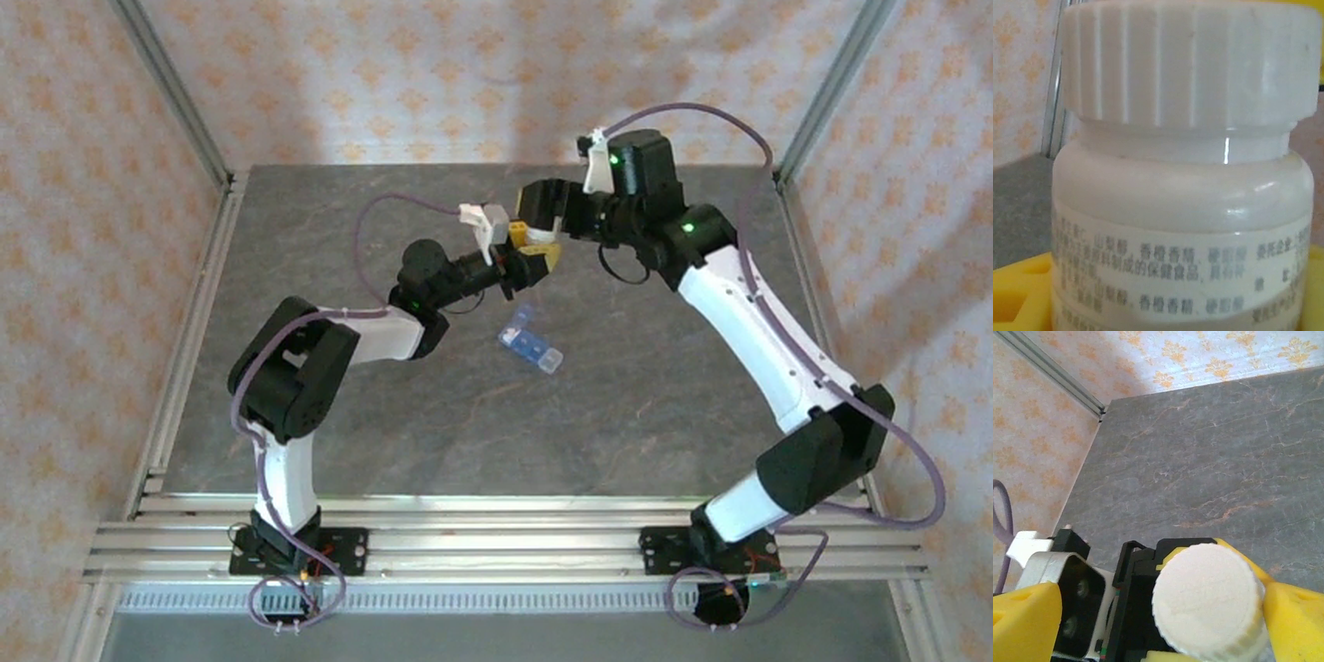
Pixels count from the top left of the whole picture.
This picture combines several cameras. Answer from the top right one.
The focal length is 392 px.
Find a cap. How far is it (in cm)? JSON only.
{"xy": [1190, 56], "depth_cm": 5.5}
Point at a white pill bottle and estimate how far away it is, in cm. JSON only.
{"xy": [1185, 225], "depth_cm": 5.6}
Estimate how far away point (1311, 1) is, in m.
0.098
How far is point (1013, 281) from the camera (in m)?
0.076
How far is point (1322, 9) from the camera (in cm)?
9.8
